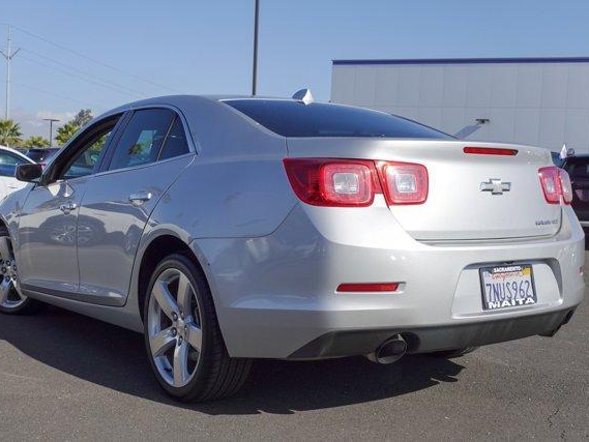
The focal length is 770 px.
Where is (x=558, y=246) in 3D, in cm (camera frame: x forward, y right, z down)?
(385, 132, 13)

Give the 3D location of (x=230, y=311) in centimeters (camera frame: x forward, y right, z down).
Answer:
(349, -29, 41)

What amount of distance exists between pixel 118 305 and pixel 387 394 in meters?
1.61

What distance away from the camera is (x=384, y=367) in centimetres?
464

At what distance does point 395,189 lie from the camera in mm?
3380

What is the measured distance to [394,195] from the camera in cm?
337

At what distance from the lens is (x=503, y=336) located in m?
3.70

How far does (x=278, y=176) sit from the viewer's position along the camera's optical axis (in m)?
3.44

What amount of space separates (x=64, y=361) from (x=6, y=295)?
163 centimetres

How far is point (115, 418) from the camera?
3.68 meters

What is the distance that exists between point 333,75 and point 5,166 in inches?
1085

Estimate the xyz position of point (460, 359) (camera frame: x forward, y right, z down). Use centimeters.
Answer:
(488, 105, 88)

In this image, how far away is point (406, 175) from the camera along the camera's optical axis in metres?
3.42

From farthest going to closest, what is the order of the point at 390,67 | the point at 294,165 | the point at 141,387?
1. the point at 390,67
2. the point at 141,387
3. the point at 294,165

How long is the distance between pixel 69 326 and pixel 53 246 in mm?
844

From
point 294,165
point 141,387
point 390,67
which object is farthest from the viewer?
point 390,67

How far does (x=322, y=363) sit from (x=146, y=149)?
1686 mm

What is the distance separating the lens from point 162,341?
4036 mm

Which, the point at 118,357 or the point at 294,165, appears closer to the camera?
the point at 294,165

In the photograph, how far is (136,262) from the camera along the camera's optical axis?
4198 mm

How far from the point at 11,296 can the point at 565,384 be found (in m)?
4.15

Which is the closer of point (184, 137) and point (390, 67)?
point (184, 137)

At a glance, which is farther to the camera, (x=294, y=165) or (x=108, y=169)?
(x=108, y=169)
